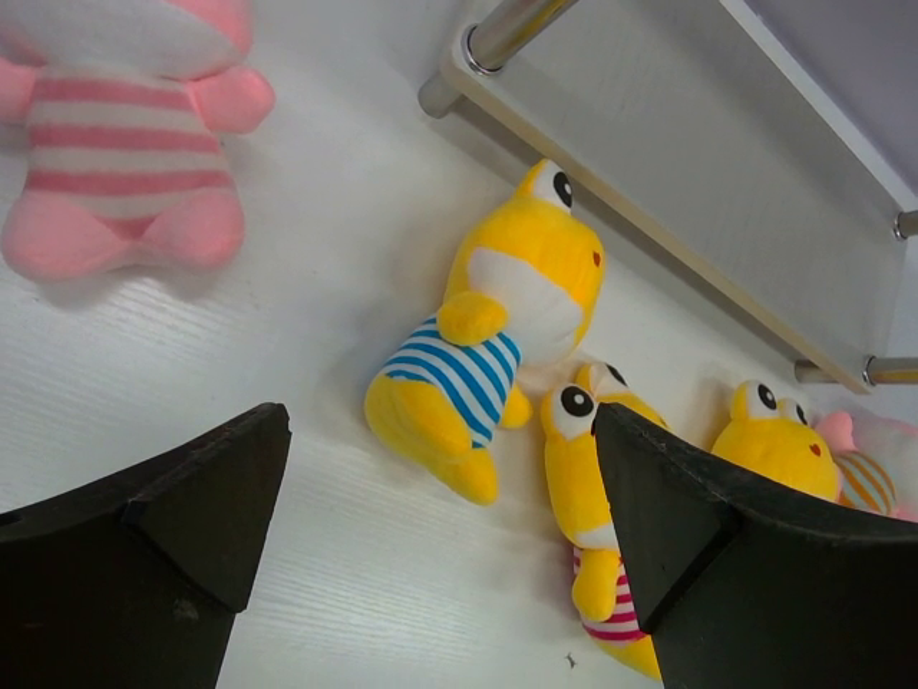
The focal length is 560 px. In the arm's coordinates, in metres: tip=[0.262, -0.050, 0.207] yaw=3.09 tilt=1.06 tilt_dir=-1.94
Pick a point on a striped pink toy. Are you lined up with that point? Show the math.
Striped pink toy: pixel (122, 89)
Spot straight below the gripper: (287, 407)
Offset right in the picture ≈ -0.085 m
Offset up in the picture ≈ 0.128 m
Picture right, in the arm's axes = (cos(yaw), sin(yaw)) = (cos(3.09), sin(3.09)) = (-0.999, 0.052)
Picture up, in the arm's axes = (-sin(yaw), cos(yaw)) = (-0.052, -0.999)
Move = offset right × picture right + offset up × picture up = -0.085 × (-0.999, 0.052) + 0.128 × (-0.052, -0.999) = (0.078, -0.132) m
New position = tip + move = (0.262, -0.050) + (0.078, -0.132) = (0.340, -0.182) m
Length of the move = √(0.078² + (-0.132)²) = 0.153 m
Lined up (within 0.02 m)? 0.153 ≥ 0.02, so no
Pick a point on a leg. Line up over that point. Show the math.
Leg: pixel (55, 240)
Spot straight below the gripper: (287, 407)
Offset right in the picture ≈ -0.106 m
Offset up in the picture ≈ 0.068 m
Picture right, in the arm's axes = (cos(yaw), sin(yaw)) = (cos(3.09), sin(3.09)) = (-0.999, 0.052)
Picture up, in the arm's axes = (-sin(yaw), cos(yaw)) = (-0.052, -0.999)
Move = offset right × picture right + offset up × picture up = -0.106 × (-0.999, 0.052) + 0.068 × (-0.052, -0.999) = (0.102, -0.073) m
New position = tip + move = (0.262, -0.050) + (0.102, -0.073) = (0.364, -0.123) m
Length of the move = √(0.102² + (-0.073)²) = 0.125 m
Lined up before moving (within 0.02 m)? 0.125 ≥ 0.02, so no
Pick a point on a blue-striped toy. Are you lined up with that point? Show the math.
Blue-striped toy: pixel (524, 283)
Spot straight below the gripper: (287, 407)
Offset right in the picture ≈ 0.107 m
Offset up in the picture ≈ 0.067 m
Picture right, in the arm's axes = (cos(yaw), sin(yaw)) = (cos(3.09), sin(3.09)) = (-0.999, 0.052)
Picture up, in the arm's axes = (-sin(yaw), cos(yaw)) = (-0.052, -0.999)
Move = offset right × picture right + offset up × picture up = 0.107 × (-0.999, 0.052) + 0.067 × (-0.052, -0.999) = (-0.110, -0.061) m
New position = tip + move = (0.262, -0.050) + (-0.110, -0.061) = (0.152, -0.111) m
Length of the move = √((-0.110)² + (-0.061)²) = 0.126 m
Lined up (within 0.02 m)? 0.126 ≥ 0.02, so no
